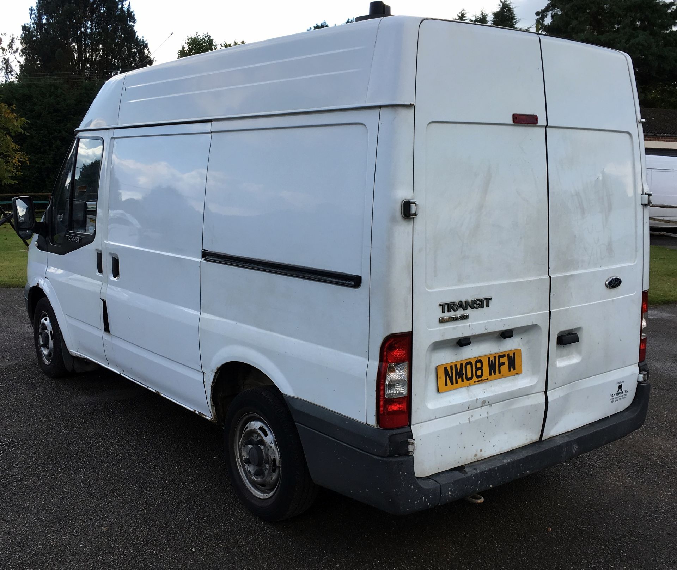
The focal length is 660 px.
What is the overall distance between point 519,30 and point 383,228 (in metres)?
1.22

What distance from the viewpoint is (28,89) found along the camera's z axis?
27266mm

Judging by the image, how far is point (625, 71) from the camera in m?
3.58

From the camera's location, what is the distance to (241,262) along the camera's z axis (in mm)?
3523

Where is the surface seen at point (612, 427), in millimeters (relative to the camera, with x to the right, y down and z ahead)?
(1514, 788, 3629)

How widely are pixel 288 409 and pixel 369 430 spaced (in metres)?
0.63

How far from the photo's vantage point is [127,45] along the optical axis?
55.0m

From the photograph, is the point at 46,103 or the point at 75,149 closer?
the point at 75,149

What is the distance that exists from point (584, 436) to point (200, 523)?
6.97 ft

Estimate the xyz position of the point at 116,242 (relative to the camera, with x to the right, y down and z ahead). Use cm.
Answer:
(-157, -30, 464)

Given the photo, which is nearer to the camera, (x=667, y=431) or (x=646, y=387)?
(x=646, y=387)

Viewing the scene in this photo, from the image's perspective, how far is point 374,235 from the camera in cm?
278

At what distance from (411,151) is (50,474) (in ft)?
10.1

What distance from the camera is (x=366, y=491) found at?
294 cm

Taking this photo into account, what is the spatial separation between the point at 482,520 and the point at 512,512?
21 cm

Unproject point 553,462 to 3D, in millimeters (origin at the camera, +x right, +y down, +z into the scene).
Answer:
(1102, 910, 3359)

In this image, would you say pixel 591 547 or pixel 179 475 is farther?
pixel 179 475

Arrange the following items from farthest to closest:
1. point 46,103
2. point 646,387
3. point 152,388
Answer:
point 46,103 → point 152,388 → point 646,387

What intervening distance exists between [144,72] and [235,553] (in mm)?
3123

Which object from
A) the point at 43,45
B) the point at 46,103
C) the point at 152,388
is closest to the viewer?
the point at 152,388

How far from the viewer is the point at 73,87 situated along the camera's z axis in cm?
3856

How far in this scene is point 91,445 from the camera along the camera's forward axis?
15.0 feet

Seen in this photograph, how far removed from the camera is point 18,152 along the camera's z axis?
24.8 meters
